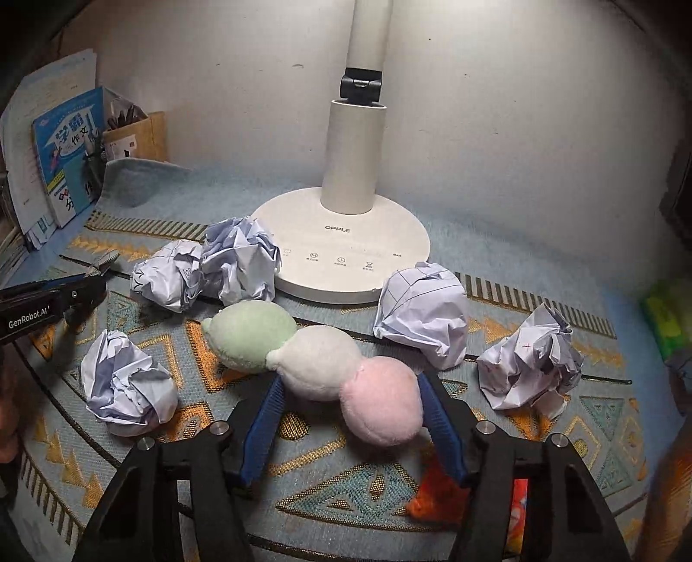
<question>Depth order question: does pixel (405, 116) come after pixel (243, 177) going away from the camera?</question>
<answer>No</answer>
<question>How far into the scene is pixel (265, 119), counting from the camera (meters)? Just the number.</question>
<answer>0.232</answer>
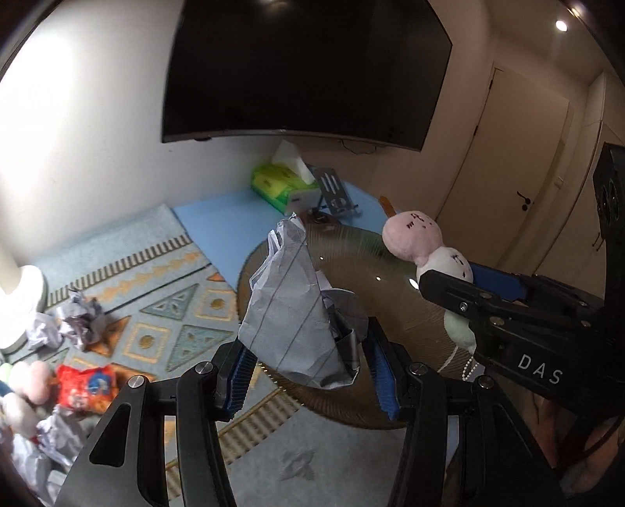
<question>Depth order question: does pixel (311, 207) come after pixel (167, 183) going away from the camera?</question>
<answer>Yes</answer>
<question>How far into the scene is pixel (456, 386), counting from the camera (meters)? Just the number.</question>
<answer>0.067</answer>
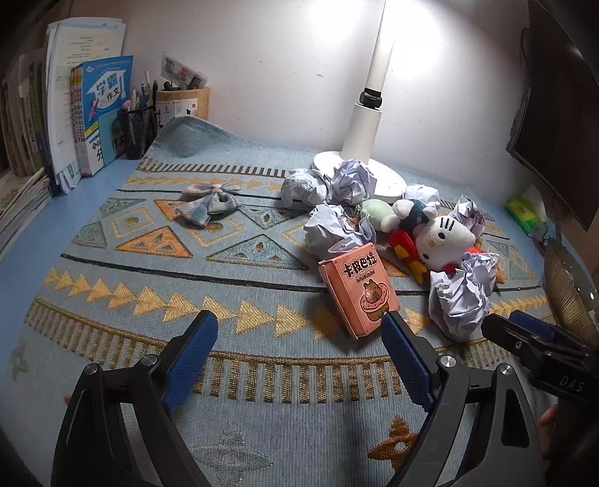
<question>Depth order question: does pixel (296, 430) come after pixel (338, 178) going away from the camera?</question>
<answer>No</answer>
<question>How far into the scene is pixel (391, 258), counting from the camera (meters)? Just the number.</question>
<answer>0.215</answer>
